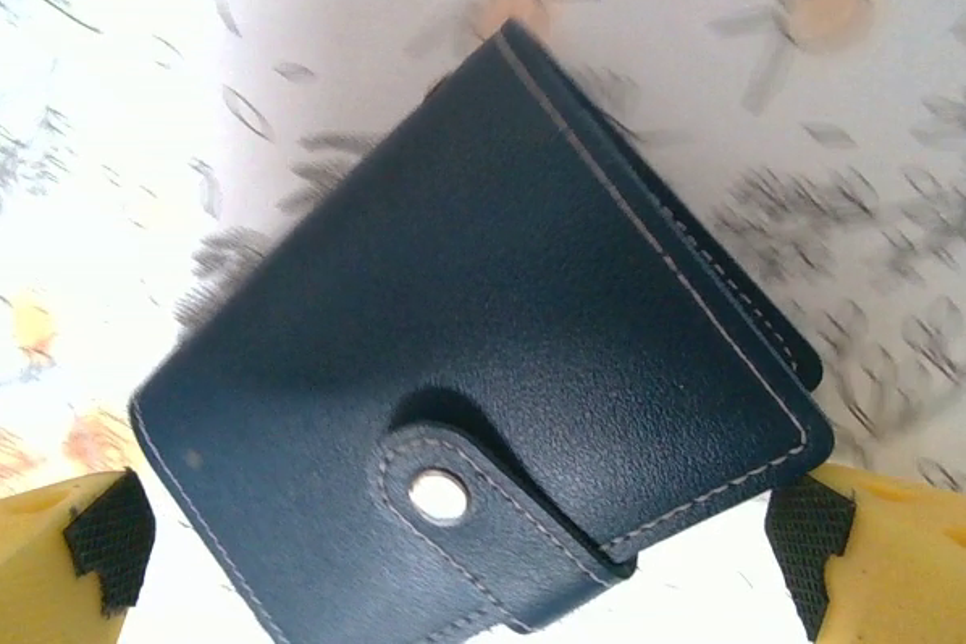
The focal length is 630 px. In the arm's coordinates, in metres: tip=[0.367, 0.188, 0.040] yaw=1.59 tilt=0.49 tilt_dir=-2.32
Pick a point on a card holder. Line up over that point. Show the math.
Card holder: pixel (482, 354)
Going straight down, the gripper lands at: (466, 490)
Gap right in the image ≈ 0.002 m
Gap up in the image ≈ 0.021 m
Image right, in the arm's axes = (cos(yaw), sin(yaw)) = (cos(1.59), sin(1.59)) = (-0.019, 1.000)
Image up, in the arm's axes = (-sin(yaw), cos(yaw)) = (-1.000, -0.019)
Move = gap right × image right + gap up × image up = 0.002 × (-0.019, 1.000) + 0.021 × (-1.000, -0.019) = (-0.021, 0.002) m
Goal = tip + move = (0.367, 0.188) + (-0.021, 0.002) = (0.346, 0.190) m
Length of the move = √((-0.021)² + 0.002²) = 0.021 m
Already lined up (within 0.02 m)? 0.021 ≥ 0.02, so no
